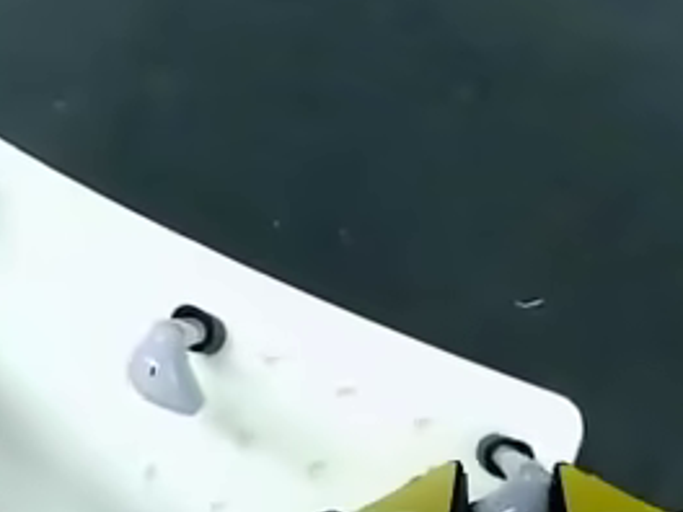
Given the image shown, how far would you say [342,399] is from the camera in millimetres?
131

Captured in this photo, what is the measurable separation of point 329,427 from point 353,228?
0.054m

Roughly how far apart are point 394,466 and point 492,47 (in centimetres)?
13.0

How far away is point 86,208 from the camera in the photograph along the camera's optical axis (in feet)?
0.483

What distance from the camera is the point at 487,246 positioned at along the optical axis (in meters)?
0.147

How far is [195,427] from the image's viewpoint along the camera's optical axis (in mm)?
131

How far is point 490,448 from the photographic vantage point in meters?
0.119

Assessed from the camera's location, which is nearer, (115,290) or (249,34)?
(115,290)

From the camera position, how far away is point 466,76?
161 mm

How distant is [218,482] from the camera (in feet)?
0.419

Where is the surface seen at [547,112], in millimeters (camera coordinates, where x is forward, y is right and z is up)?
(157, 62, 45)

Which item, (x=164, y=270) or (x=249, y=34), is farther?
(x=249, y=34)

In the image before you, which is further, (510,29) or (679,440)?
(510,29)

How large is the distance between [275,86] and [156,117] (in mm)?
39

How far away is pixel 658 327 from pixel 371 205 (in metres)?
0.091

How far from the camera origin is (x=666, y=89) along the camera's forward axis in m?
0.158

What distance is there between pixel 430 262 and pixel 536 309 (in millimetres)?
32

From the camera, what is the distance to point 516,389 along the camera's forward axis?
0.129 meters

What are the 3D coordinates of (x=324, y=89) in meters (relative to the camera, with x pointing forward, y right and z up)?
(0.161, -0.007, 0.050)

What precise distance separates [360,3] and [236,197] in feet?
0.249

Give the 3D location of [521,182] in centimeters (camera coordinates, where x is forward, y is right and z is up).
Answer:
(15.1, 5.2, 2.2)
